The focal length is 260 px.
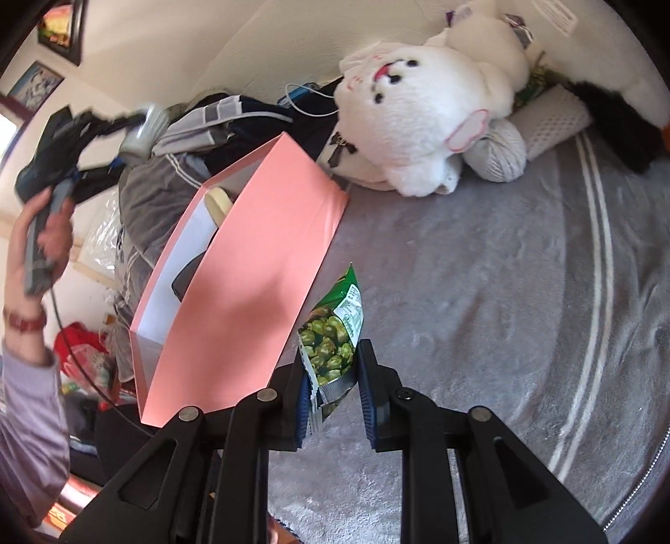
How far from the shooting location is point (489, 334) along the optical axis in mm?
159

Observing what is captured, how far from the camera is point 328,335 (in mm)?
96

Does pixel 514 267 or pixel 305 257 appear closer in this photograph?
pixel 514 267

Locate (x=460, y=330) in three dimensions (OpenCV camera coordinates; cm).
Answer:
(9.7, 3.9, 17.5)

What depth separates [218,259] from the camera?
0.693 feet

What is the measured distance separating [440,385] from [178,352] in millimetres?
215

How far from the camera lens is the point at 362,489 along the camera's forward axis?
15.5 cm

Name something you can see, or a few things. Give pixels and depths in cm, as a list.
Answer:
- snack bag (335,335): 9.7 cm
- open pink cardboard box (251,268): 23.4 cm

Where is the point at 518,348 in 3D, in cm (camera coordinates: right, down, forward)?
(13.0, 4.9, 14.1)

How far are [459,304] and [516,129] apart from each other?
0.172m

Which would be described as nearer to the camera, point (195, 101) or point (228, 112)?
point (228, 112)

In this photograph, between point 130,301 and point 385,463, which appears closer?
point 385,463

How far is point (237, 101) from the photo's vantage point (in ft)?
1.552

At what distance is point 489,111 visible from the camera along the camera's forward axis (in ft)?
0.476

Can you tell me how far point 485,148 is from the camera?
0.567ft

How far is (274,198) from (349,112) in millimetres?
115

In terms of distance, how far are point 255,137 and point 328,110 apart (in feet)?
0.588

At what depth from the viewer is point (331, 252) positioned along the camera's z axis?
30.1 centimetres
